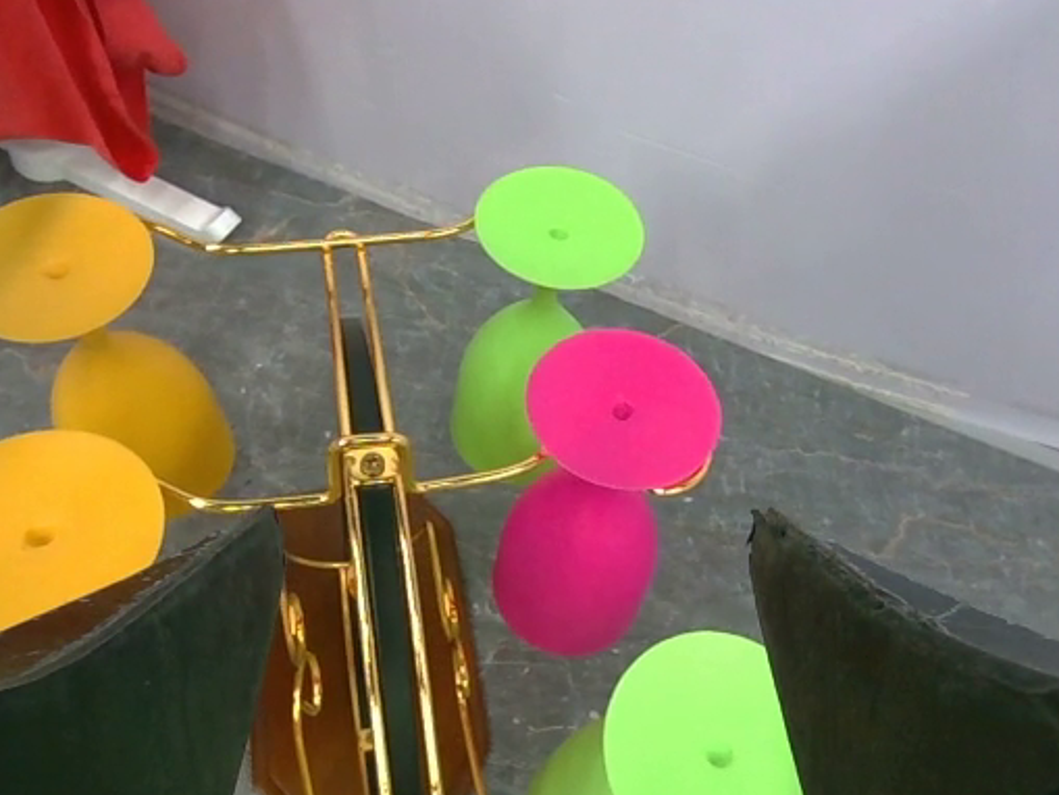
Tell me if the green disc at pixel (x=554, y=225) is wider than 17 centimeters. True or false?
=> False.
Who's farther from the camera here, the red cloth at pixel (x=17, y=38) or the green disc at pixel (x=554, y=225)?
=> The red cloth is the more distant one.
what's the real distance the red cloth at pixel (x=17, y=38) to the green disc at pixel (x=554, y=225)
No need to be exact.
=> Approximately 40 centimeters.
